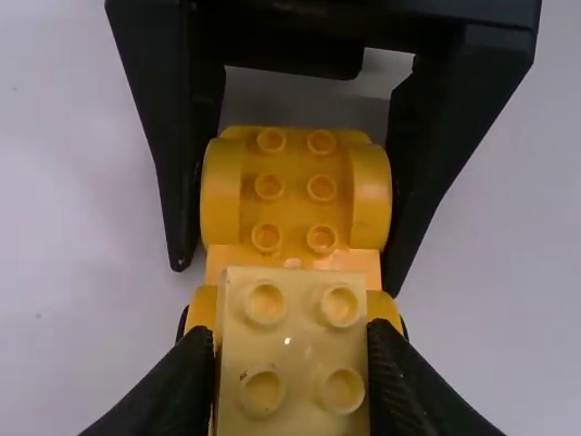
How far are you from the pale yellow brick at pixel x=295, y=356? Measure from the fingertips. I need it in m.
0.008
